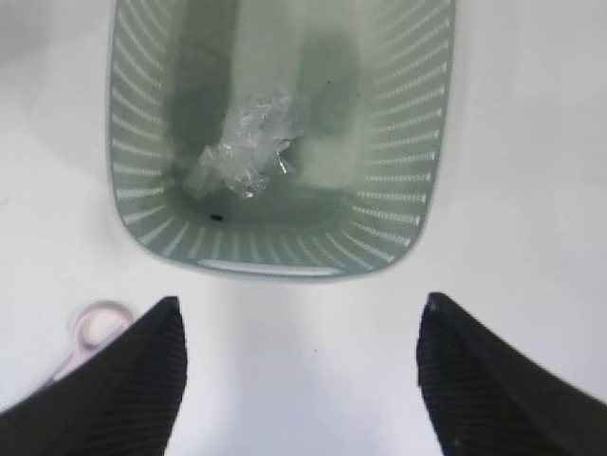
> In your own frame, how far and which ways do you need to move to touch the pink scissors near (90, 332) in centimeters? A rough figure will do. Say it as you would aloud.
Left by twelve centimetres, down by eleven centimetres, forward by thirteen centimetres.
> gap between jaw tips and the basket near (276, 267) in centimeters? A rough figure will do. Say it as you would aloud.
Eleven centimetres.
